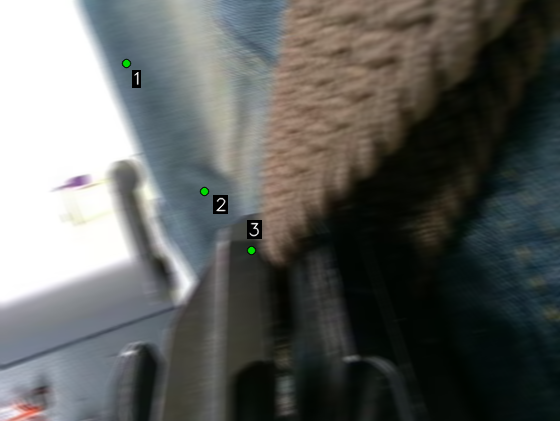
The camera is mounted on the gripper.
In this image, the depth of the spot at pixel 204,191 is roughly 9.5 inches.
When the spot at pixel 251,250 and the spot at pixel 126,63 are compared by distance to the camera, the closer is the spot at pixel 251,250.
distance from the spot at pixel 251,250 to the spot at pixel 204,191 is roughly 6.8 inches
